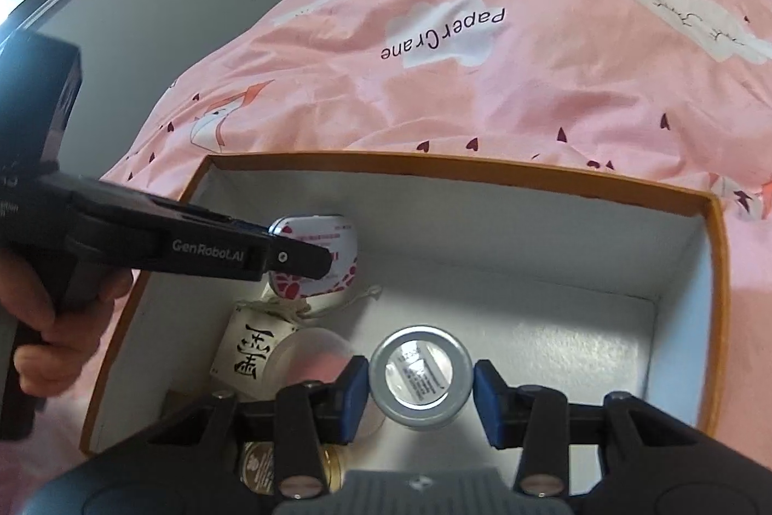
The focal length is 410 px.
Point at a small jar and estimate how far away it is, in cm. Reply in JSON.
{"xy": [421, 377], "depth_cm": 14.2}
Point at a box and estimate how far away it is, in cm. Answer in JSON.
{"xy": [714, 286], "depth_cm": 13.4}
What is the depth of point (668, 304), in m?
0.201
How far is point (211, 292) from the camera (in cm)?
26.9
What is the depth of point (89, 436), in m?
0.173
